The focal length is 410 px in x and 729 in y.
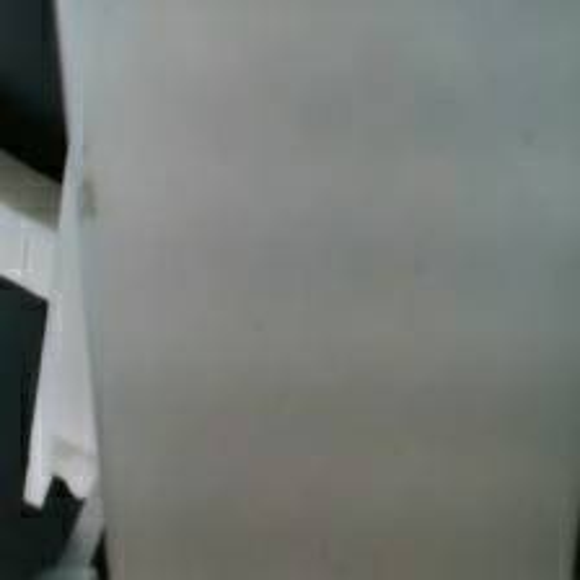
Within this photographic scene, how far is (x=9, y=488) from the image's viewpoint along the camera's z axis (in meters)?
0.25

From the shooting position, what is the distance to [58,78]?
19.7 centimetres

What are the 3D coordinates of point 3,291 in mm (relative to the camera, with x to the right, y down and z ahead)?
(-155, 2, 219)

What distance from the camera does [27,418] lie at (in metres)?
0.24

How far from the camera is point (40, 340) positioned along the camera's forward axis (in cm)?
22.8

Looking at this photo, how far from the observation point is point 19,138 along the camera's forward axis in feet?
0.66

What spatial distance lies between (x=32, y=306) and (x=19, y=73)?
7.0 cm

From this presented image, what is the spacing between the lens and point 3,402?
23.5cm

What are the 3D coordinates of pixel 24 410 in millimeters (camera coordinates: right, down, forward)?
(-157, 41, 238)

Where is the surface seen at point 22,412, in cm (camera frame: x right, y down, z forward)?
(-15.8, 4.2, 23.8)

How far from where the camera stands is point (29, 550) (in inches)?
10.34

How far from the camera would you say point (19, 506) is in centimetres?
25.3

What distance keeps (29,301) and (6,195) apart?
0.04m

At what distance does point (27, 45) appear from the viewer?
192 millimetres
